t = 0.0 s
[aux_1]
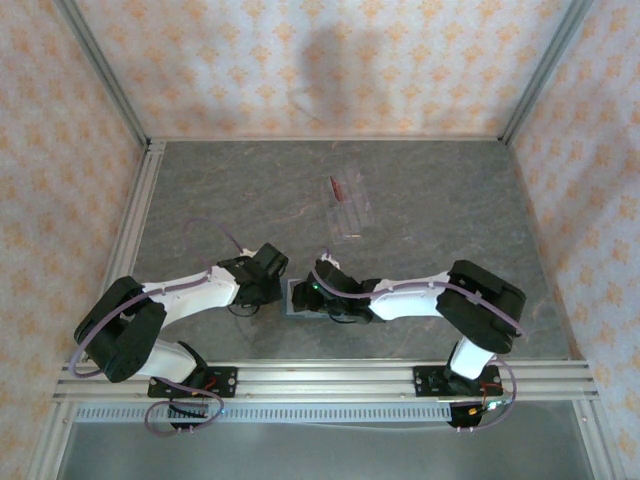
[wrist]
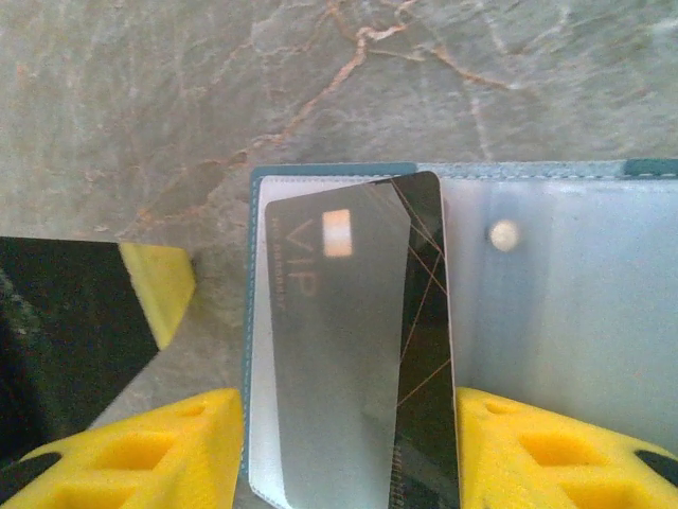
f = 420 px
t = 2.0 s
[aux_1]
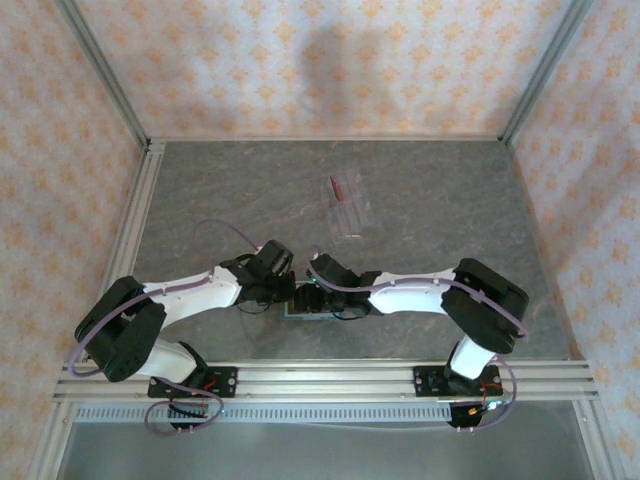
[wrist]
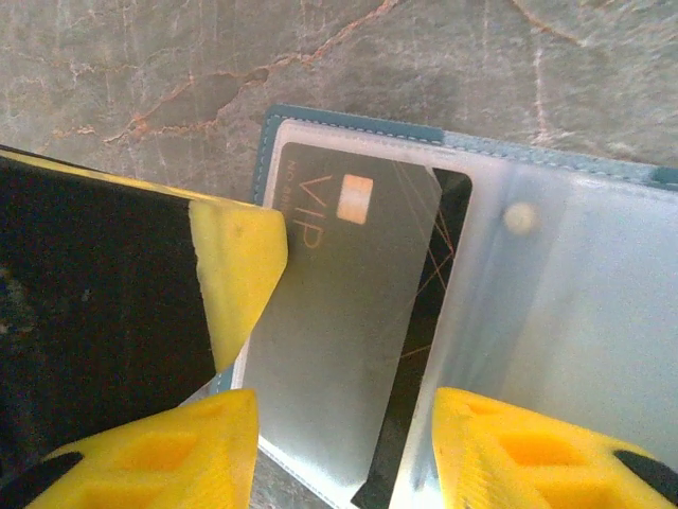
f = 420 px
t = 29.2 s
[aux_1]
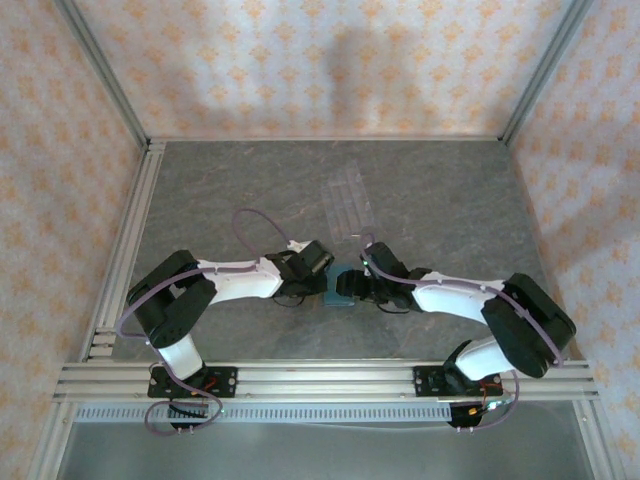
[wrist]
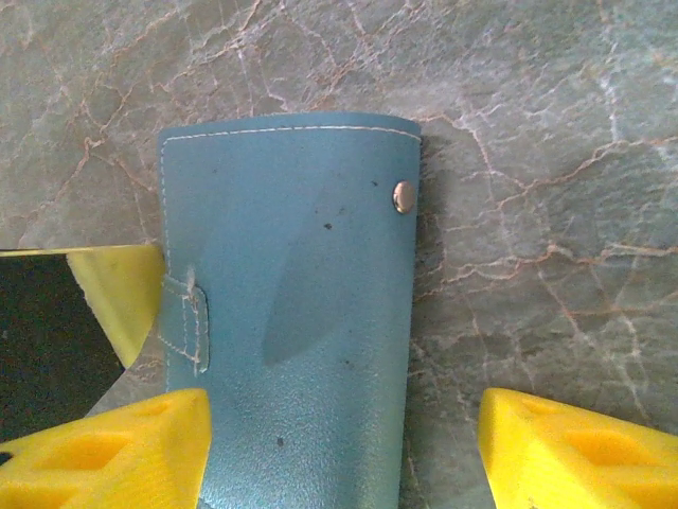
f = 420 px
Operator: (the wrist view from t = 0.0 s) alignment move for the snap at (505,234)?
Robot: 3.5cm to the right and 3.7cm up
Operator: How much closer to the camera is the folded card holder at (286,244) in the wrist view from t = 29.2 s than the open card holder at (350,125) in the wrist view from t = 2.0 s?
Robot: 2.5cm
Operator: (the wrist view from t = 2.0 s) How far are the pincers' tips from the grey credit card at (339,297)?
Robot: 2.7cm
